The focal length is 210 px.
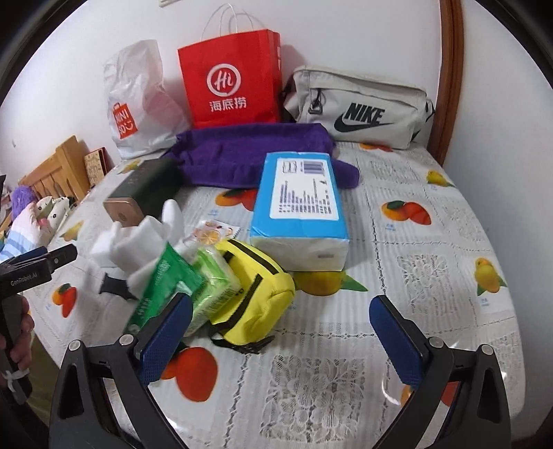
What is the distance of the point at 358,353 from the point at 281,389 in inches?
2.84

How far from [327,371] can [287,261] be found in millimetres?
111

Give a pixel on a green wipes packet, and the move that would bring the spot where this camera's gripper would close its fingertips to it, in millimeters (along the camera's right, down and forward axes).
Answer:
[162, 286], offset (-101, 7, 27)

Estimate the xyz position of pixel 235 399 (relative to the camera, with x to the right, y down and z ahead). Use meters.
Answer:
(-0.037, 0.135, 0.133)

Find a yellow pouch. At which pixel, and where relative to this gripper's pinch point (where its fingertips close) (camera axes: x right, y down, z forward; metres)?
(255,296), offset (-0.020, 0.010, 0.025)

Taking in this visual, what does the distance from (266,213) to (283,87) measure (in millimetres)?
461

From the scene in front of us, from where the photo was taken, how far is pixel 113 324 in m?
0.17

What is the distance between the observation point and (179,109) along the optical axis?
1.487 feet

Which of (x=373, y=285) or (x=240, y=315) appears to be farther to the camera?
(x=373, y=285)

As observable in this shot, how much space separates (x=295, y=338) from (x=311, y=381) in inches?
1.67

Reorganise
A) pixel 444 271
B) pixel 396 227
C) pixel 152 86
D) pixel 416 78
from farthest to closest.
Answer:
pixel 416 78
pixel 152 86
pixel 396 227
pixel 444 271

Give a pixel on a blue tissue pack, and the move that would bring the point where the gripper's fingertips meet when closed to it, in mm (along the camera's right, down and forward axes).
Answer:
[300,204], offset (18, -66, 76)

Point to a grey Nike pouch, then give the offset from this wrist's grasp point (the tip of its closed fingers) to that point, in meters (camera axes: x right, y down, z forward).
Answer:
[359, 107], offset (0.172, -0.318, 0.255)

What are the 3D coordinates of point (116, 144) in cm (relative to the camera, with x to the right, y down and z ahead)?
(-50.0, -27.6, 46.2)

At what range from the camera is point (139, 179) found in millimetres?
265

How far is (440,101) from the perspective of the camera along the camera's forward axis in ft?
1.34

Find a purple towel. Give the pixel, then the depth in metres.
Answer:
(249, 155), 0.401 metres

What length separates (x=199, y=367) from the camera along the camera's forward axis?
152mm

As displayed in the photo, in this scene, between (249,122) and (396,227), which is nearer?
(396,227)

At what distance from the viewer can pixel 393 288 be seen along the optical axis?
196mm

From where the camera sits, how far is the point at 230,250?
19.7 cm

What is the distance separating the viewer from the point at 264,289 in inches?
5.94
